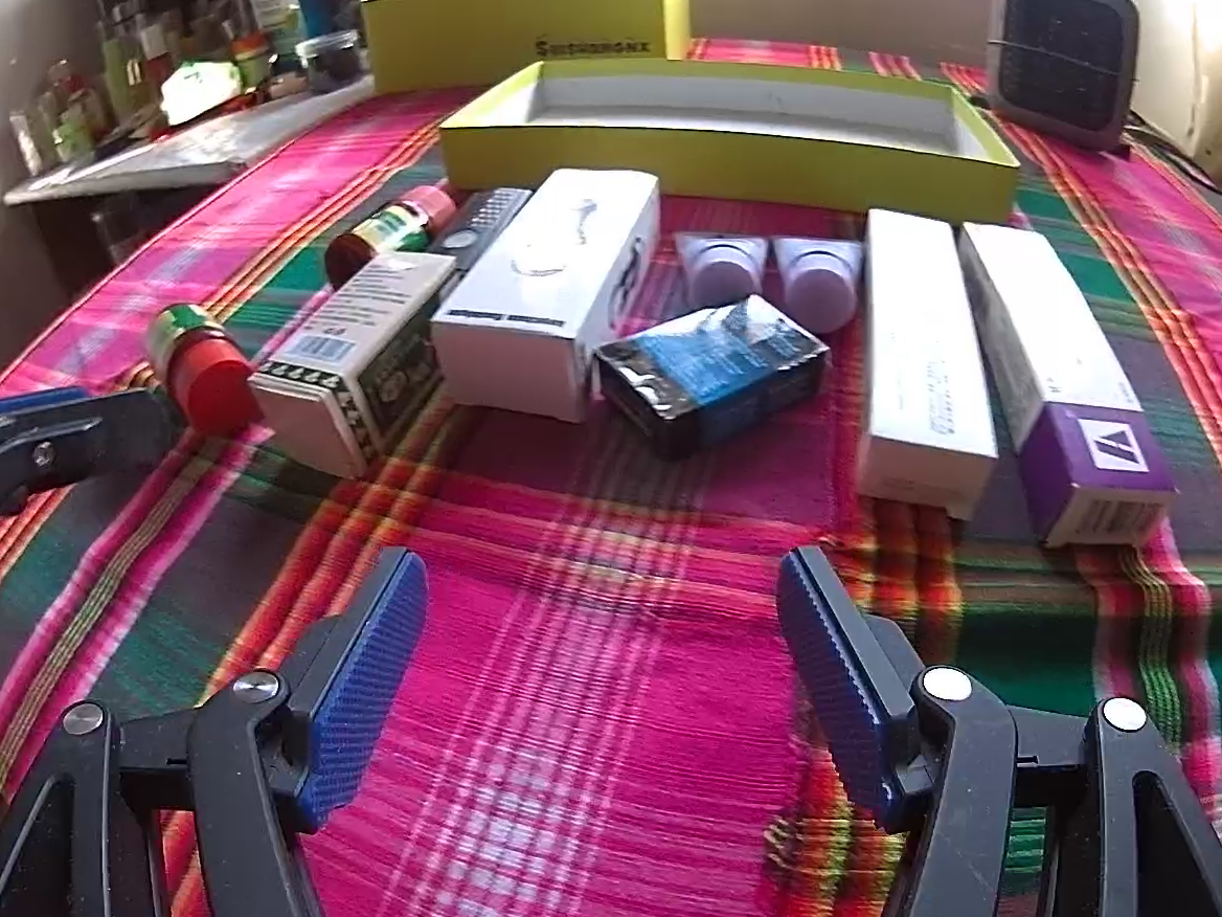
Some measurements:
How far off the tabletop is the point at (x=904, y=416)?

It's 2.1 centimeters up.

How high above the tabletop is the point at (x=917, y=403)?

It's 2.1 centimeters up.

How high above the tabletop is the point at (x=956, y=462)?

It's 1.7 centimeters up.

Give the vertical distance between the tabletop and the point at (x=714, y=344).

Its height is 1.8 centimeters.

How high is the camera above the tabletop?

The camera is at 12.4 centimeters.

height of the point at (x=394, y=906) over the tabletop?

It's 0.0 centimeters up.

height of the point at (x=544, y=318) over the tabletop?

Its height is 2.9 centimeters.

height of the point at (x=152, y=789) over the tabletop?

Its height is 5.4 centimeters.

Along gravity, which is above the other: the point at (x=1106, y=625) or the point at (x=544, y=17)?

It's the point at (x=544, y=17).

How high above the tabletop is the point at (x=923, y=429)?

Its height is 2.1 centimeters.

